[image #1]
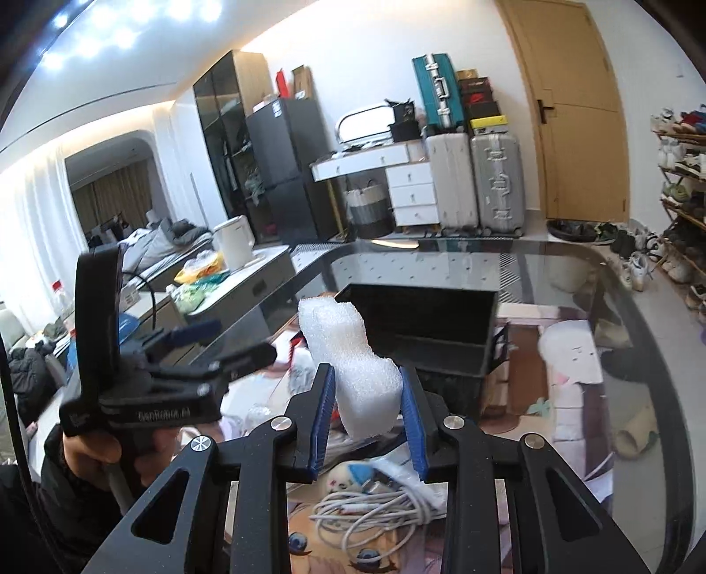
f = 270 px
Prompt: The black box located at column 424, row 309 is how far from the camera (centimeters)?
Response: about 30 cm

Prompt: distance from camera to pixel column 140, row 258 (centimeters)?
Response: about 147 cm

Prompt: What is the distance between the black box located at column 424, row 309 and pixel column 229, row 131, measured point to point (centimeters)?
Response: about 304 cm

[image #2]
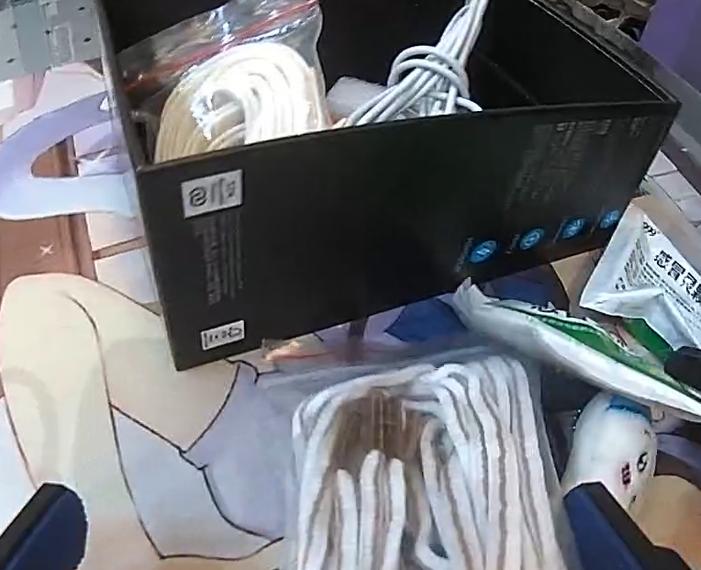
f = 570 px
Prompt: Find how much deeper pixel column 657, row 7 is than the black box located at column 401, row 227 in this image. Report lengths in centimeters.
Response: about 102 cm

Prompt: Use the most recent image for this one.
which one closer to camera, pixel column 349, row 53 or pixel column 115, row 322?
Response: pixel column 115, row 322

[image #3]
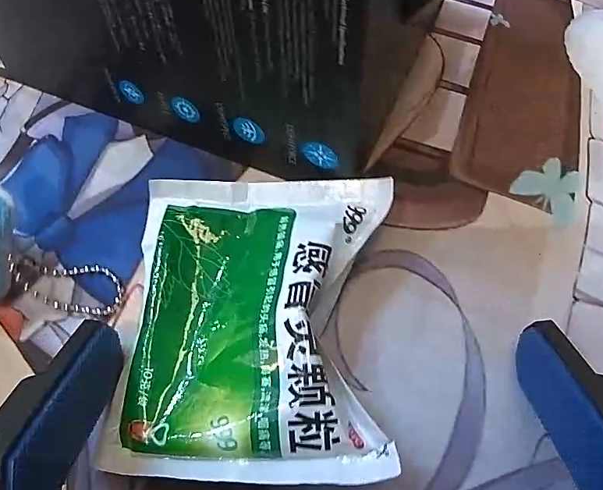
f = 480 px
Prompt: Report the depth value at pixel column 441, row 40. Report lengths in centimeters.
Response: about 17 cm

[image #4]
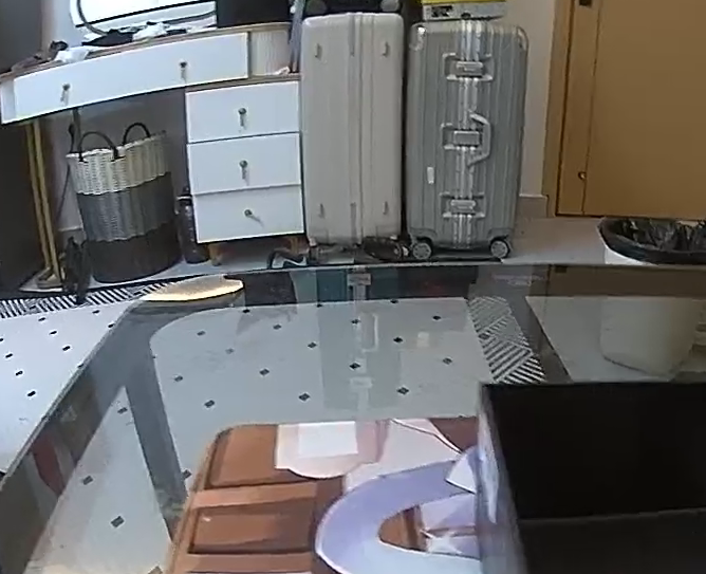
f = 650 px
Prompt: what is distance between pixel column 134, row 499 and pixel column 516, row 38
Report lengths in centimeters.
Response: about 174 cm

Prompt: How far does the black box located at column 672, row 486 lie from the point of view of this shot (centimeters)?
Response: about 25 cm

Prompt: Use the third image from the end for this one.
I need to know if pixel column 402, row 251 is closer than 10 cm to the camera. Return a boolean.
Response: false

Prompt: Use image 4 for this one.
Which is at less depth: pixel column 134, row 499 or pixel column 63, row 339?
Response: pixel column 134, row 499

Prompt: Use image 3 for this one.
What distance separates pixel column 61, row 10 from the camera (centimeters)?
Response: about 12 cm

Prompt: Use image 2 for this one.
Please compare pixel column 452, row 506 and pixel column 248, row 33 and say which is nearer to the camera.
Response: pixel column 452, row 506

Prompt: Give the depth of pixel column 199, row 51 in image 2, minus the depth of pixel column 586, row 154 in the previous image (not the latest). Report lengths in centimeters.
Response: 4 cm

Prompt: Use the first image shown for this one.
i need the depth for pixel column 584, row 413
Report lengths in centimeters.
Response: about 17 cm

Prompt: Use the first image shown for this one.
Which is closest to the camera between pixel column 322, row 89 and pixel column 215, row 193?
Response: pixel column 322, row 89

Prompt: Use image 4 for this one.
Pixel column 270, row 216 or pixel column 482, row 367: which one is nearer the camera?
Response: pixel column 482, row 367

